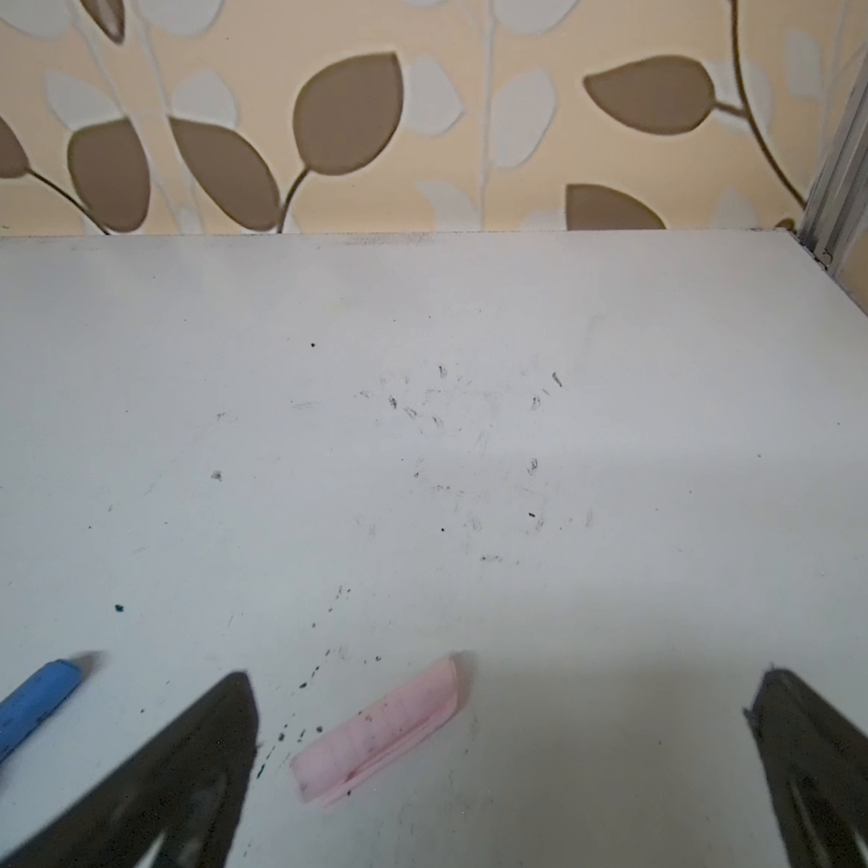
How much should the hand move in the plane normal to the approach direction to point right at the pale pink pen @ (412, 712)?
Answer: left: 3.2 cm; down: 8.1 cm
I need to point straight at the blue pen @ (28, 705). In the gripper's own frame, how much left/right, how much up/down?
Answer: left: 16.1 cm; down: 7.2 cm
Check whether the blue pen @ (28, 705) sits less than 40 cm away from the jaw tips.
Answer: yes
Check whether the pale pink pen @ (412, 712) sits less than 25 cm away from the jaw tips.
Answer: yes
